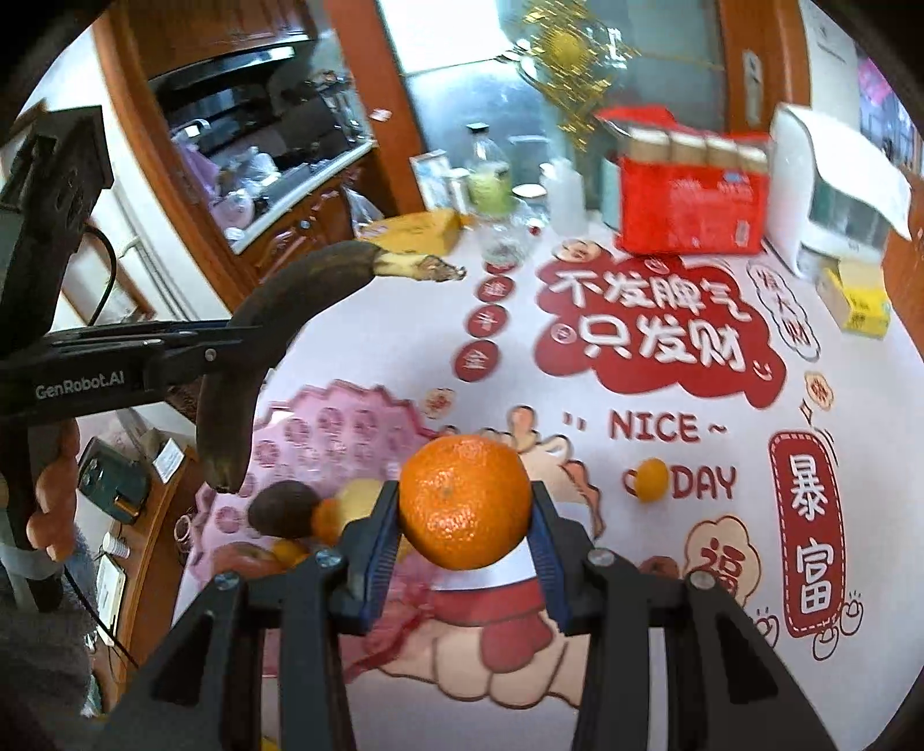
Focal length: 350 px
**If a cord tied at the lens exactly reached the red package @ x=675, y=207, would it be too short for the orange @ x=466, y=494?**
No.

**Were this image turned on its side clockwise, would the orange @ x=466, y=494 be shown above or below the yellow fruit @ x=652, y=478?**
Above.

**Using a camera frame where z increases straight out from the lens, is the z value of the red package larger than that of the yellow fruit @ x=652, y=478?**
Yes.

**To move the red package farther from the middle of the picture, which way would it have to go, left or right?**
Right.

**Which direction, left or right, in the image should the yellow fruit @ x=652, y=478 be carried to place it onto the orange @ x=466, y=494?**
Left.

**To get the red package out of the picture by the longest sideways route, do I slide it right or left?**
Left.

